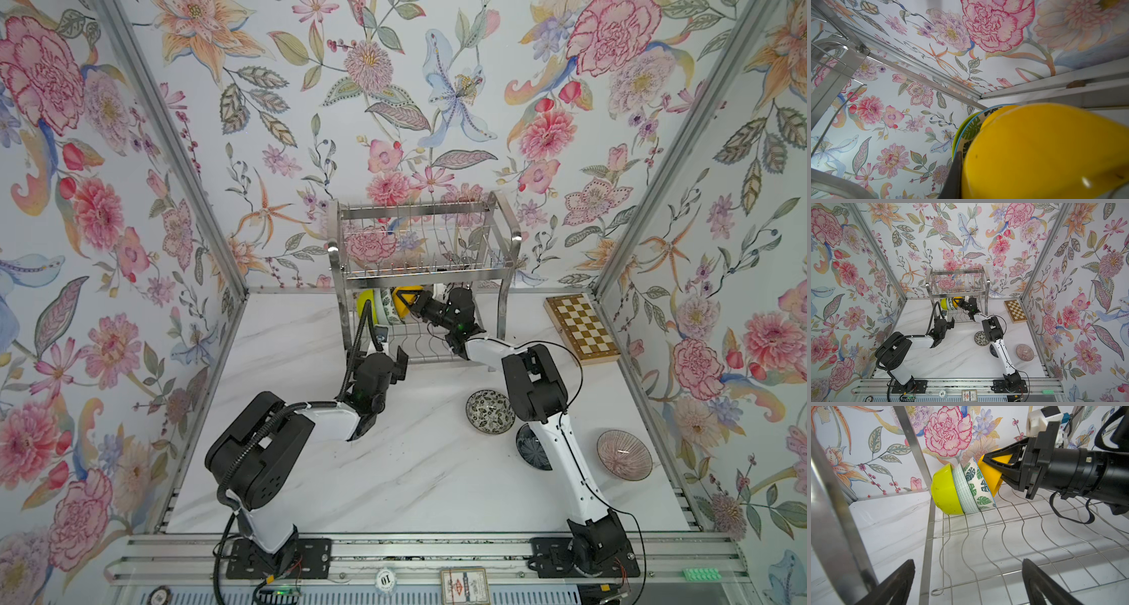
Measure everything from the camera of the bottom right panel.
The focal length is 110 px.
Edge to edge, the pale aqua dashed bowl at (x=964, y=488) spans 2.7 centimetres.
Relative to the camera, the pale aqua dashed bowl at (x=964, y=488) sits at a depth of 20.6 centimetres.
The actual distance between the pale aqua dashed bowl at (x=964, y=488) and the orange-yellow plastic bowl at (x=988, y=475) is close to 5.5 centimetres.
